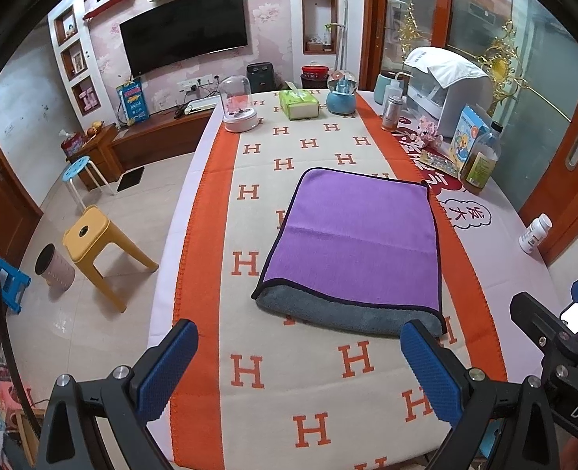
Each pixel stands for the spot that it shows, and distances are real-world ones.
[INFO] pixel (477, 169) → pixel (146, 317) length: 152 cm.
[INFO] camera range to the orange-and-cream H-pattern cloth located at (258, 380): 28 cm.
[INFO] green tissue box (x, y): (298, 104)
